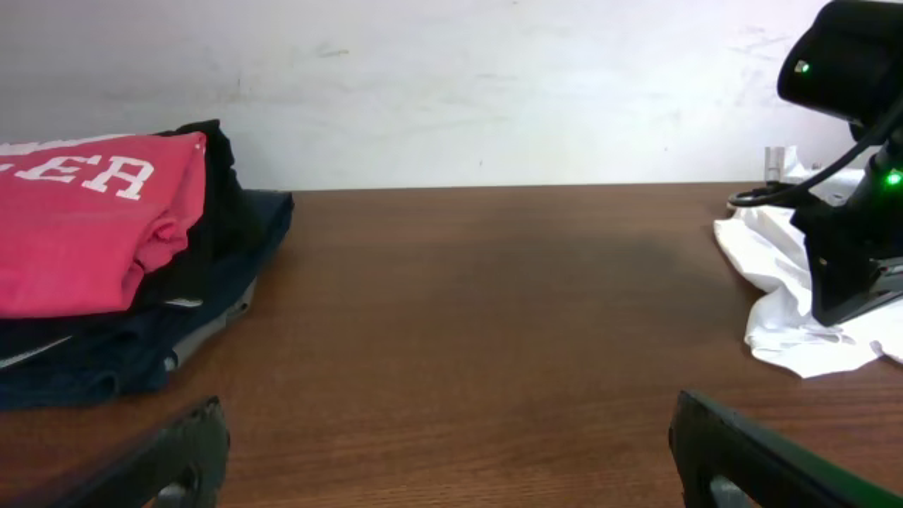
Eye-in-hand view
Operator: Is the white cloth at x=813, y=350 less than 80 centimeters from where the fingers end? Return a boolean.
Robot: true
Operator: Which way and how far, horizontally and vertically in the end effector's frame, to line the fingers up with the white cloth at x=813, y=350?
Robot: 28.9 centimeters right, 15.7 centimeters down
